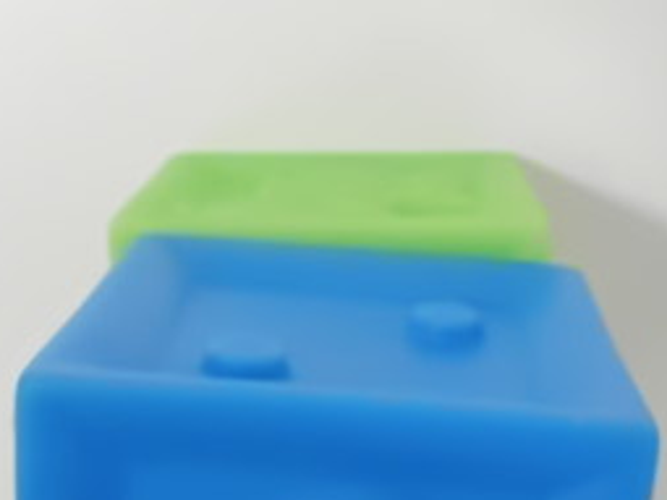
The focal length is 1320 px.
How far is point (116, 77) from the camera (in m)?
0.201
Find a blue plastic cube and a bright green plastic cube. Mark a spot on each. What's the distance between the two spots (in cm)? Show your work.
Blue plastic cube: pixel (333, 485), depth ≈ 11.2 cm
Bright green plastic cube: pixel (406, 202), depth ≈ 17.8 cm
Difference across the image ≈ 3.1 cm
Depth difference = 17.8 - 11.2 = 6.6 cm
Total distance = √(difference across the image² + depth difference²) = √(3.1² + 6.6²) = 7.3 cm
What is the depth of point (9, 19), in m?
0.199
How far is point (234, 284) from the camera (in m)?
0.145
